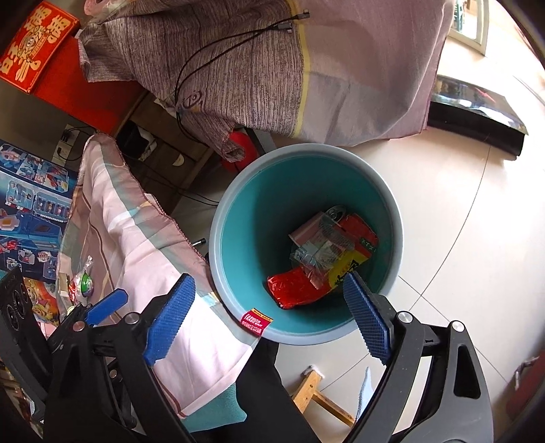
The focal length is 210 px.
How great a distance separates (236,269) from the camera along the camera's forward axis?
0.287 metres

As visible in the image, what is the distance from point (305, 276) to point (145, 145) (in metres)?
0.628

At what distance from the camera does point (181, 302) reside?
3.73 inches

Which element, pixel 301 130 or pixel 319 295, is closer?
pixel 319 295

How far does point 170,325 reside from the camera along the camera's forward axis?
80 millimetres

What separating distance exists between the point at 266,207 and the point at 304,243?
0.106 metres

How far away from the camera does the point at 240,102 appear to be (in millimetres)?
273

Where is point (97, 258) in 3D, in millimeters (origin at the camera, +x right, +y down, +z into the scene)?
(-371, 85, 334)

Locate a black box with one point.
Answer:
[477,112]

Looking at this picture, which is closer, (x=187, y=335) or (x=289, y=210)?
(x=187, y=335)

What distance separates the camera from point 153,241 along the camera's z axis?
0.241m

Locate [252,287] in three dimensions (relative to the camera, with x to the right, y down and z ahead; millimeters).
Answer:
(-25, 99, 295)

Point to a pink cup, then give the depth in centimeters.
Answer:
[306,231], 40.1 centimeters

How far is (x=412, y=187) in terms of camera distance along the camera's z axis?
550 millimetres

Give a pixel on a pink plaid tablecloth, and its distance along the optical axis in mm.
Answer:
(129, 231), 239 mm

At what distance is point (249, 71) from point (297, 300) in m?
0.359

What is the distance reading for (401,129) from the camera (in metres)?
0.430

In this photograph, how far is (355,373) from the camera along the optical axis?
47.4cm

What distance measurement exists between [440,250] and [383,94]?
0.471 meters

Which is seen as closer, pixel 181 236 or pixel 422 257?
pixel 181 236
